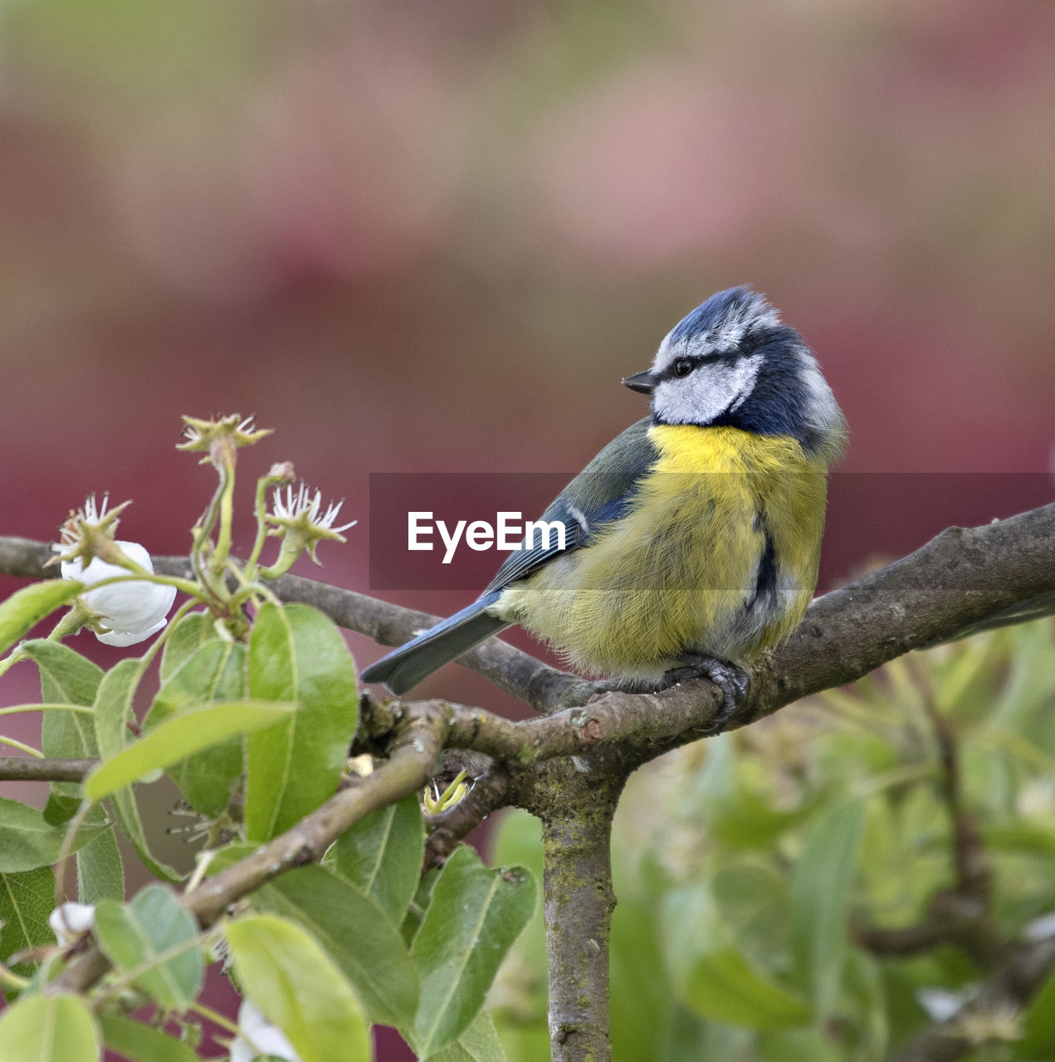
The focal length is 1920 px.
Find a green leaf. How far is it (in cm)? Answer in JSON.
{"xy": [307, 733], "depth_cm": 34.2}
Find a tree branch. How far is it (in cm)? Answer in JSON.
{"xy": [291, 843], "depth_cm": 33.0}
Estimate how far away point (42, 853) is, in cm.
37.7
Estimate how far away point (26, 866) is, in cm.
37.6
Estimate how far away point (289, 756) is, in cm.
34.0
